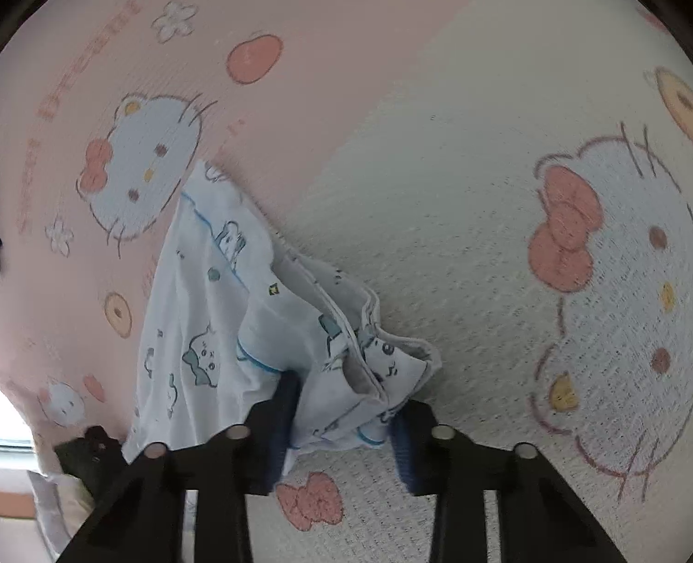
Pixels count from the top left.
1. How far from the camera would you say the spot at (401, 359) is?
Its depth is about 9 centimeters.
2. Where along the depth axis is the spot at (250, 447), counting from the camera?
Approximately 6 centimeters.
3. How much distance separates the camera from the spot at (340, 294)?
Its depth is about 11 centimeters.
4. Does the gap between the lens and the spot at (257, 441) exceed 14 centimeters?
No
5. Range to the spot at (455, 421)?
10 centimeters, roughly.
